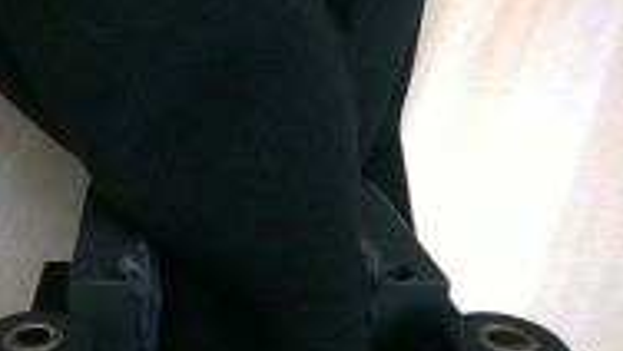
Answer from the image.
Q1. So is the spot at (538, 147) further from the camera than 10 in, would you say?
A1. no

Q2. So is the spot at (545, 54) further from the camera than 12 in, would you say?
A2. no

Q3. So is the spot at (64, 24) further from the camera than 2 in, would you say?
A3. yes

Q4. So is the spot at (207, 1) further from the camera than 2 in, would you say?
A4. yes

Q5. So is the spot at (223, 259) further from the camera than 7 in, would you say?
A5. no

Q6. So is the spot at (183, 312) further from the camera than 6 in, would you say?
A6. no

